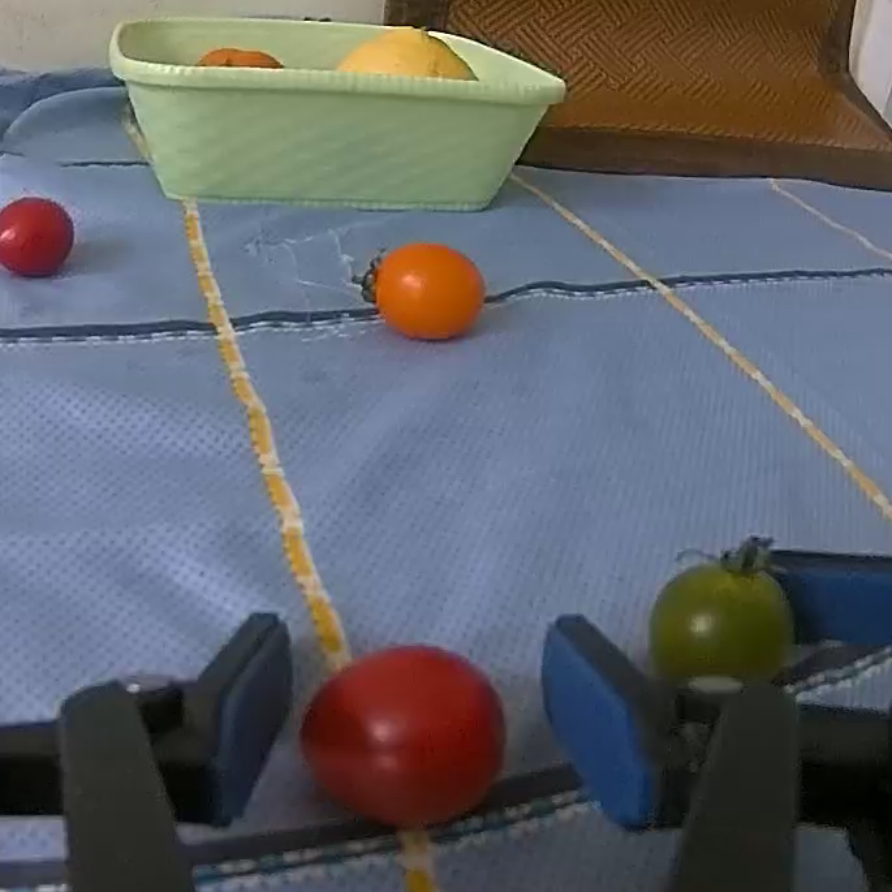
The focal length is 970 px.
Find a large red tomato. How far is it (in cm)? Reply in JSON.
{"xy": [403, 735], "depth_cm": 13.2}
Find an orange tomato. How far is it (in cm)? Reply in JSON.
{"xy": [430, 289], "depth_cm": 26.2}
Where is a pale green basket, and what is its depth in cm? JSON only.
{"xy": [335, 124], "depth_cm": 32.4}
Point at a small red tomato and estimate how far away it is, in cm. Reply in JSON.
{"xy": [33, 237], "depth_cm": 26.3}
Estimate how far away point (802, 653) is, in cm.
18.3
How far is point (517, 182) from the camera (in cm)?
41.4
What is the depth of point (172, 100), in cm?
30.7
